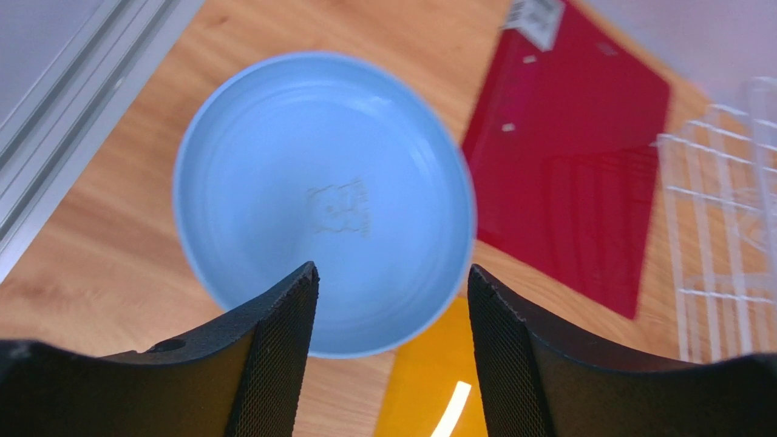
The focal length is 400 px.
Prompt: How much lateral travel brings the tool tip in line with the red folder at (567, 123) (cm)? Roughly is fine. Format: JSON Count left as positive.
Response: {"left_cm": -18}

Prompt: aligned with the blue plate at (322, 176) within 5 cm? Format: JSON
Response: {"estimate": false}

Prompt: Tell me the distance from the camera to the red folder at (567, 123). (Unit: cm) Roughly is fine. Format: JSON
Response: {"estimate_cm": 41}

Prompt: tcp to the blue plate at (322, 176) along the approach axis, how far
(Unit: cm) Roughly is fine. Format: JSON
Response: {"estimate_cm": 13}

